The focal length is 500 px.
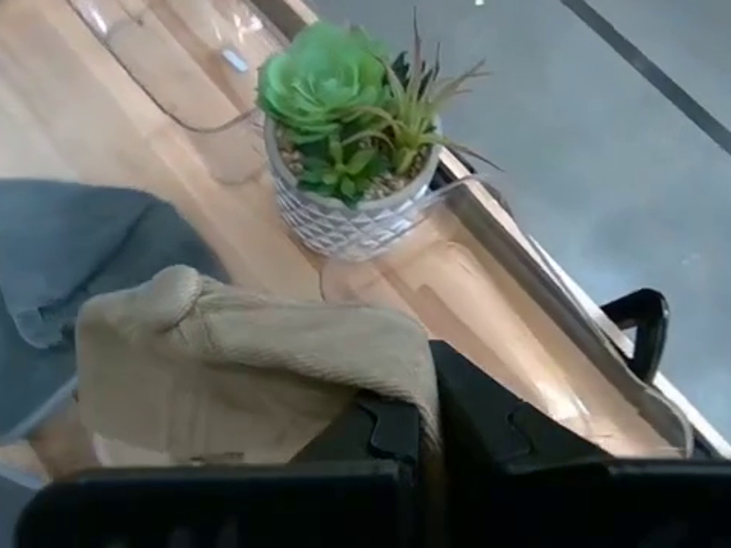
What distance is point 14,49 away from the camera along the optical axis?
1.652 feet

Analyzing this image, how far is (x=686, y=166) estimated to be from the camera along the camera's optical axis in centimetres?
146.7

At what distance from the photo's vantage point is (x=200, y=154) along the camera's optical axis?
0.48 m

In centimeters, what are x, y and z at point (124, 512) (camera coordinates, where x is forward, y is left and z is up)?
(3.6, 1.7, -1.7)

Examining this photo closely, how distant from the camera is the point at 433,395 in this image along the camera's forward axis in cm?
8.0

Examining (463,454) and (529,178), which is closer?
(463,454)

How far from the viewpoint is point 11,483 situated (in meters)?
0.35

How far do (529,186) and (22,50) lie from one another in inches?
48.20

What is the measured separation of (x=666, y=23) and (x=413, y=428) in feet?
6.79

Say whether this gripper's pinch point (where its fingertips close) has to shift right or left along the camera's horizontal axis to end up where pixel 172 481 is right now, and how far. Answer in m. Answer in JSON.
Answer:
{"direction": "left", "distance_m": 0.027}

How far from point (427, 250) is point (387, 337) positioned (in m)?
0.38

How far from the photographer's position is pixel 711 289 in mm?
1345

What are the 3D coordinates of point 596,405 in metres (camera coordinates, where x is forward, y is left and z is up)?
(0.427, -0.203, -0.116)

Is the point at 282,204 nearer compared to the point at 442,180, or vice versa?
the point at 282,204

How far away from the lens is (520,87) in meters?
1.51

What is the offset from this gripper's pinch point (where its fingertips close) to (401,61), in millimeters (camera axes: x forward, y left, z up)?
(223, -11, 162)

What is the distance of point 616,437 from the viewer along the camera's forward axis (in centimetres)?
42.0

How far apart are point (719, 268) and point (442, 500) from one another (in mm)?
1624

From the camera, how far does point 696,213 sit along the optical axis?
141.6cm

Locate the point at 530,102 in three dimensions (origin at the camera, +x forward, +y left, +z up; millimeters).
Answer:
(1500, -508, 526)

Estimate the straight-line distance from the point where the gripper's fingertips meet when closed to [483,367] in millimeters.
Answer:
339

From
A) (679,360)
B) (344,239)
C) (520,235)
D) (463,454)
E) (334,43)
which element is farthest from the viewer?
(679,360)

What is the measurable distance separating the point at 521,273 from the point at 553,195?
3.458 ft

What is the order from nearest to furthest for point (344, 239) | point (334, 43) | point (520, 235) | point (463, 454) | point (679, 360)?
point (463, 454) → point (334, 43) → point (344, 239) → point (520, 235) → point (679, 360)

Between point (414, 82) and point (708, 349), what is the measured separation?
1362mm

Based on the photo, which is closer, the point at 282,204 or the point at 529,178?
the point at 282,204

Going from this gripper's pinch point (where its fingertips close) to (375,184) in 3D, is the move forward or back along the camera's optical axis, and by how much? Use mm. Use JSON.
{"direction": "forward", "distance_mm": 242}
